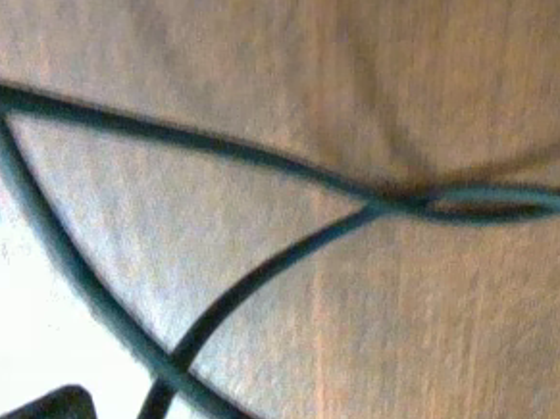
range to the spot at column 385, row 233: 15.7cm
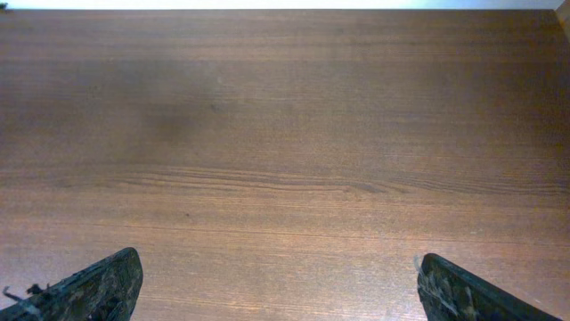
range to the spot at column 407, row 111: 53.2cm
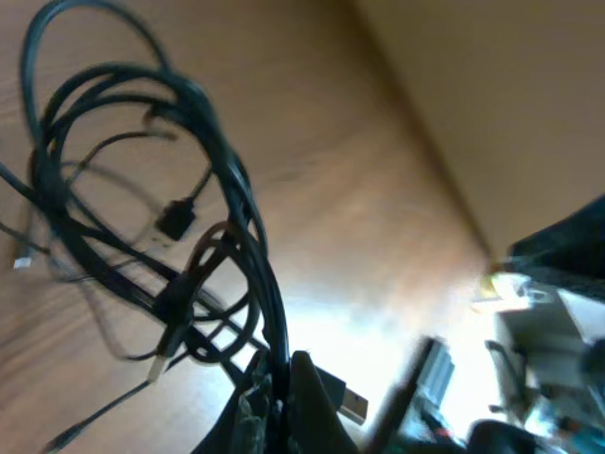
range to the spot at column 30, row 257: 30.5cm
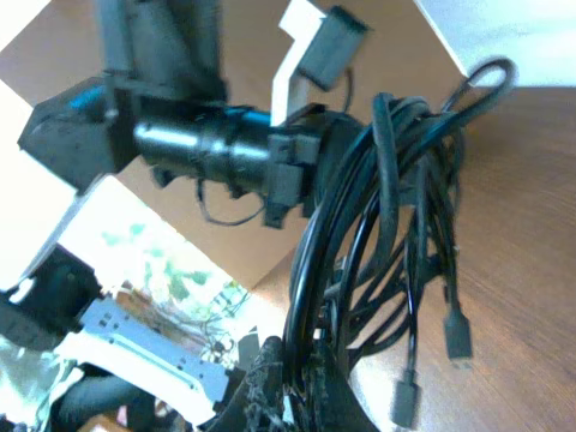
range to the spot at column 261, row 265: 106.7cm
